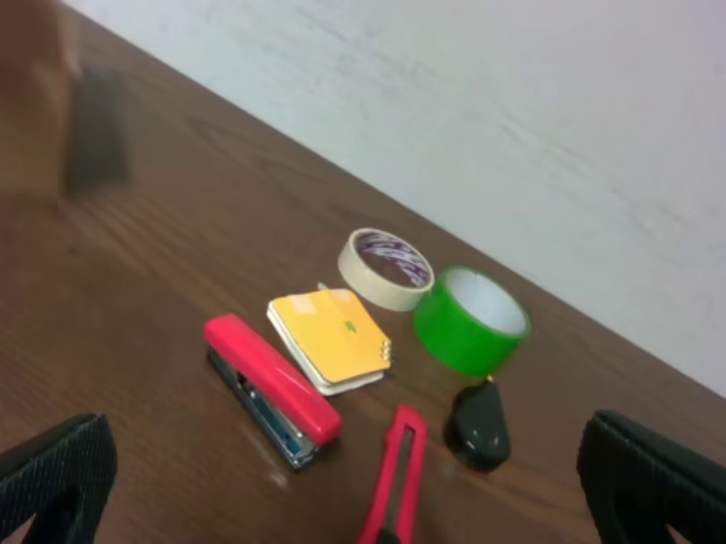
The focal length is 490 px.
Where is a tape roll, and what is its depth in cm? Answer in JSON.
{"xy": [471, 316], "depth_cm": 38.5}
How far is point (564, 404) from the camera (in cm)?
44.1
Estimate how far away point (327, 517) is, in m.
0.262
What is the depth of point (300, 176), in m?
0.564
